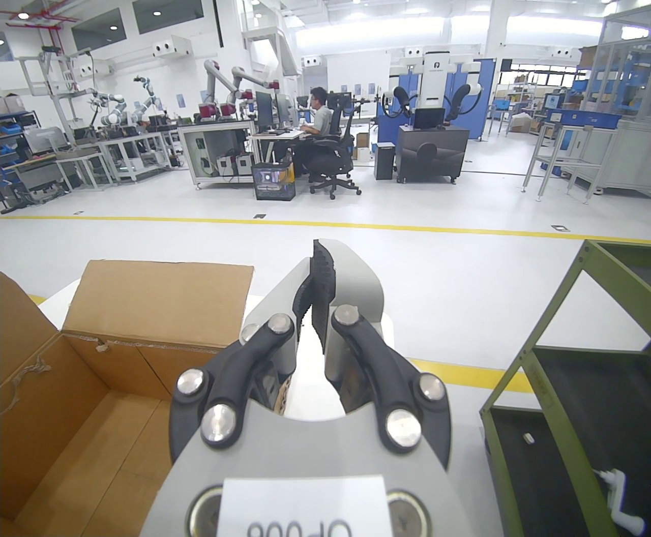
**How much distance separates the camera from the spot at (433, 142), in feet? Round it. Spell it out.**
Ten feet.

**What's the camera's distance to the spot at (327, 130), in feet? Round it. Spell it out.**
Ten feet.

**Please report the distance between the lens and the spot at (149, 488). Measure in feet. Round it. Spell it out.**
One foot.

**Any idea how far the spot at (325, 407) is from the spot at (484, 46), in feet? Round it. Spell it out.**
Twenty-four feet.

